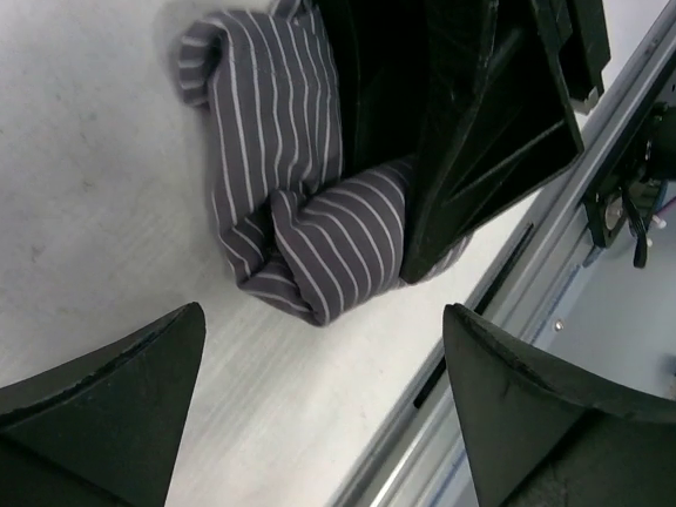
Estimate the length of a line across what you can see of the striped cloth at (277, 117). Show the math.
Actual size ≈ 10.3 cm
Endpoints: (230, 11), (360, 303)
Size in pixels = √((360 − 230)² + (303 − 11)²) = 320 px
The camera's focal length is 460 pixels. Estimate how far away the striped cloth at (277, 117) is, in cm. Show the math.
Depth = focal length × actual size / size in pixels = 460 × 10.3 / 320 = 14.8 cm
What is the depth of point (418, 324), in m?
0.26
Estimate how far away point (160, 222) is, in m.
0.15
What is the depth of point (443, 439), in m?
0.31
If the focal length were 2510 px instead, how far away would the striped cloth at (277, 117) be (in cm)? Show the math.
Depth = focal length × actual size / size in pixels = 2510 × 10.3 / 320 = 80.8 cm
